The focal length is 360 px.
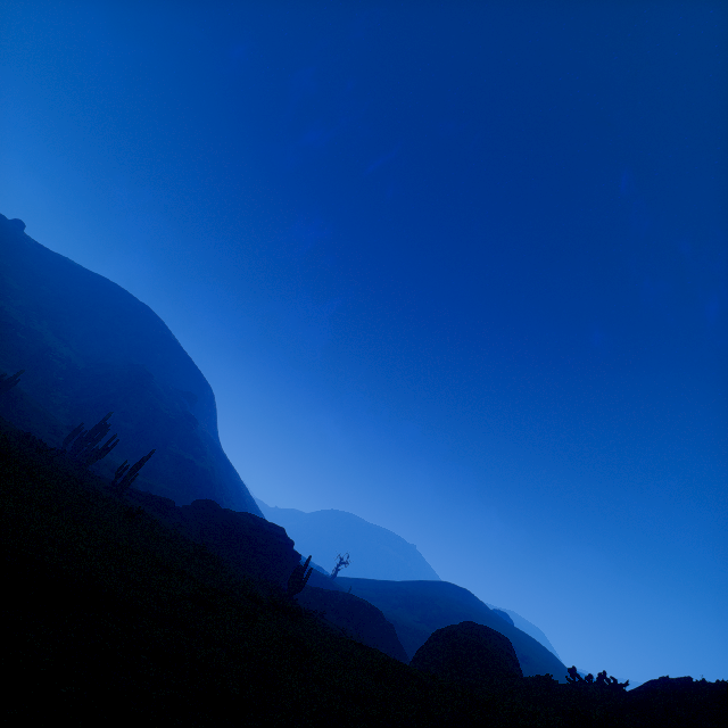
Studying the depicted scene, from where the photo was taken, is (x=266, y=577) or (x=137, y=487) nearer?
(x=266, y=577)

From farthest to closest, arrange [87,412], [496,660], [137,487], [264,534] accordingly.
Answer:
[87,412]
[137,487]
[264,534]
[496,660]

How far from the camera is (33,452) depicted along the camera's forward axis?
19047 mm

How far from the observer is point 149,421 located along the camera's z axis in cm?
7275

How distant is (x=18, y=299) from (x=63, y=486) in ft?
287

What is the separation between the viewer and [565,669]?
7256 centimetres

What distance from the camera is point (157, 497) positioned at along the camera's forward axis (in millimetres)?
34656

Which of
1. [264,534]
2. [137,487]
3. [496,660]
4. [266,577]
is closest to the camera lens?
[496,660]

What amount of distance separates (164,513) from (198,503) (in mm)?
5361

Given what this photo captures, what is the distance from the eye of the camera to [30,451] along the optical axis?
1833 cm

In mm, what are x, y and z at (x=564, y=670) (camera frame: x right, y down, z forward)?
(38609, 58953, 70000)

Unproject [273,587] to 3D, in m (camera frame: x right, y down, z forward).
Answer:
(-6.09, 15.04, 24.50)

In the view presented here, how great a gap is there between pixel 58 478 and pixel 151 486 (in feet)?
170

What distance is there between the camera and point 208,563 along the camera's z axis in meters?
16.8

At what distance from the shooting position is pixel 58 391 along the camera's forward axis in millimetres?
62406

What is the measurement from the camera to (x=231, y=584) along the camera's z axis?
1388cm

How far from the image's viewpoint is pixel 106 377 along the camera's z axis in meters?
75.4

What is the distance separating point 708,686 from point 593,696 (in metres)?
2.89

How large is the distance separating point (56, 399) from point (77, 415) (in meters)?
4.05

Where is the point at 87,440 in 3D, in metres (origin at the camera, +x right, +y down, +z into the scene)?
(-26.80, 7.43, 35.22)

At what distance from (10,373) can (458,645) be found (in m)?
71.0

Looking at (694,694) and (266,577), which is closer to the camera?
(694,694)

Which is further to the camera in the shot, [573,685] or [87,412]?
[87,412]
